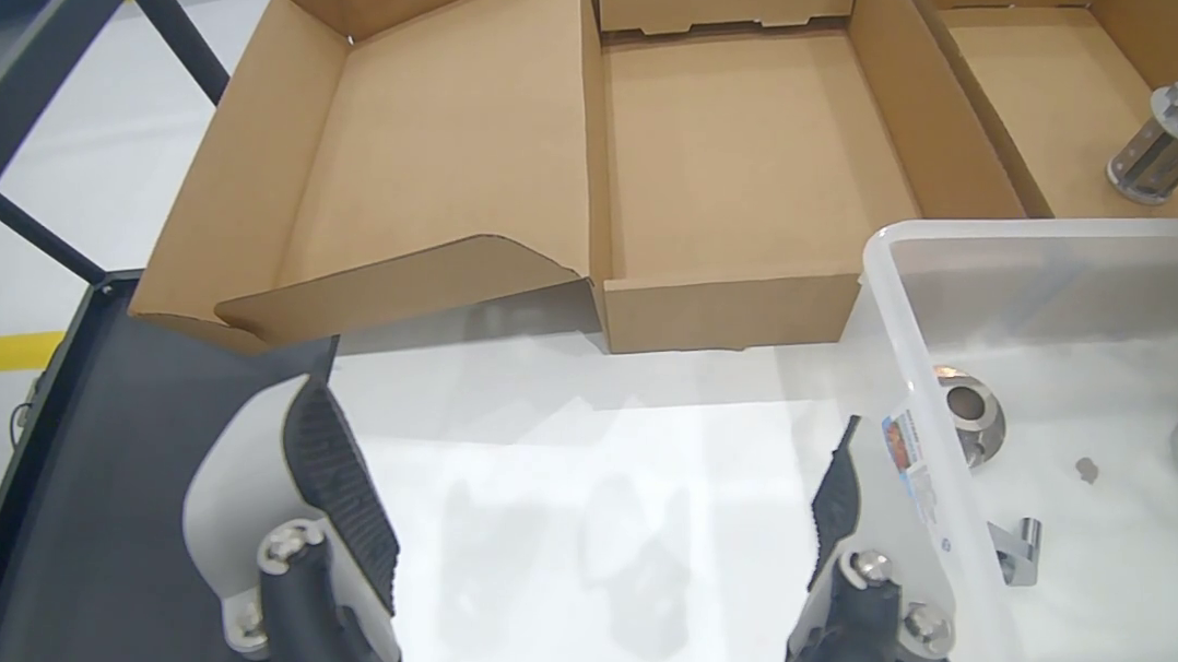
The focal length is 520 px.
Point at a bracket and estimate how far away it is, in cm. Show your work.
Location: (1016, 548)
Edges: (1014, 528), (1014, 586)
Size in pixels = 586 − 528 = 58 px
Real size ≈ 2.6 cm
Depth = focal length × real size ÷ size in pixels = 520 × 2.6 ÷ 58 = 23.3 cm
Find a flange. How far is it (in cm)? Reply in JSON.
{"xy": [973, 410], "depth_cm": 25.6}
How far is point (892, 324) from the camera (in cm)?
19.9
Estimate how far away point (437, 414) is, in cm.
30.0
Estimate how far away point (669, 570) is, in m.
0.25
